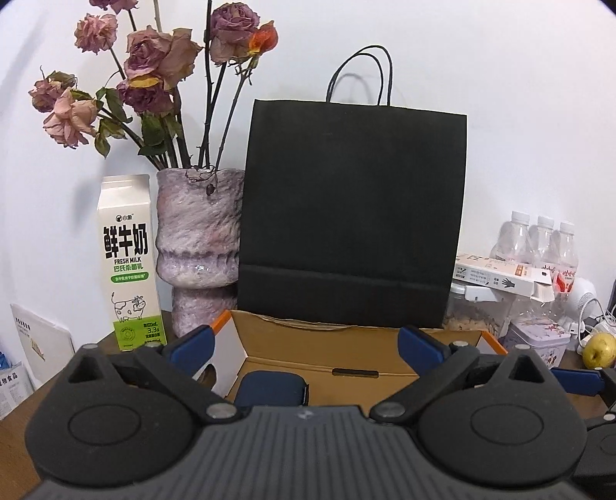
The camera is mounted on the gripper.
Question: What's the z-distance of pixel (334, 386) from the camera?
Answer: 31.4 cm

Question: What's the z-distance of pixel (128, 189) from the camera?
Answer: 30.8 cm

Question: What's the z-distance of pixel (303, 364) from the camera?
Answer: 34.5 cm

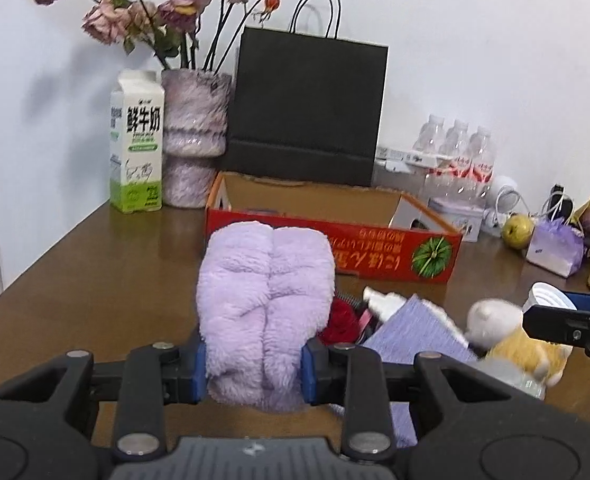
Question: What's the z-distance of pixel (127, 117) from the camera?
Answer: 55.2 cm

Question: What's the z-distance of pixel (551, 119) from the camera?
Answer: 80.1 cm

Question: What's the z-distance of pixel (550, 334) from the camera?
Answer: 17.8 cm

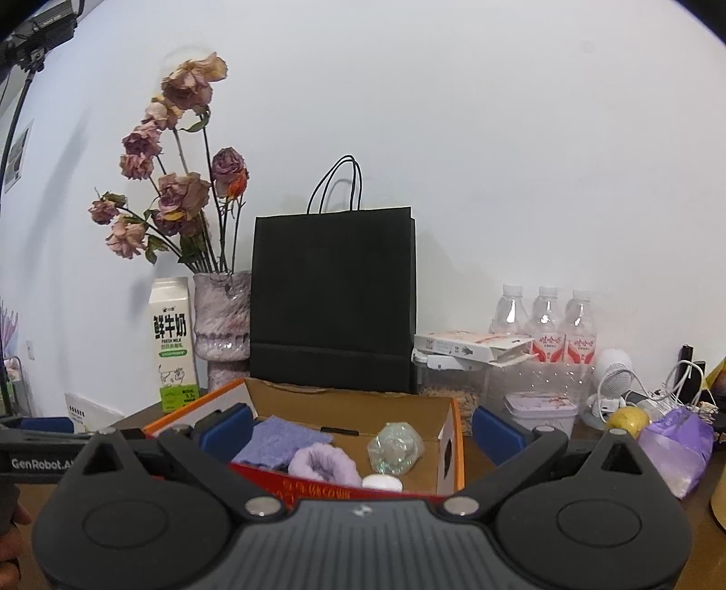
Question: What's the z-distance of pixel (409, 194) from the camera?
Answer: 53.7 cm

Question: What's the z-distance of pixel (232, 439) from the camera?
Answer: 10.7 cm

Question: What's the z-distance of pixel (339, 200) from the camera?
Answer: 56.5 cm

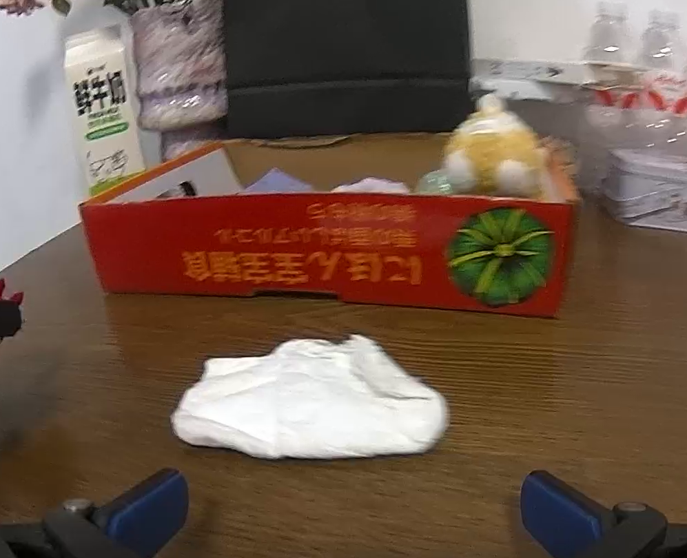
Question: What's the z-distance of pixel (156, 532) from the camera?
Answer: 10.2 cm

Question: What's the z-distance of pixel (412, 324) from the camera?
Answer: 28.7 cm

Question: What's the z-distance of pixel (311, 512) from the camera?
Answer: 17.0 cm

